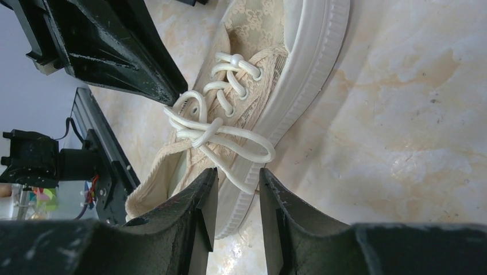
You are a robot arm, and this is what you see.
### If the image were cropped to keep only x >= width / 2, would the sole be cut out?
no

### Want the sole closer to the image centre? Push it from which side, left or right?
right

### Cropping slivers off the image's upper edge, which object is lost sooner, the sole or the light cream canvas sneaker?
the sole

### If your eyes travel up the frame, which of the knot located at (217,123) or the sole is the final one they meet?
the sole

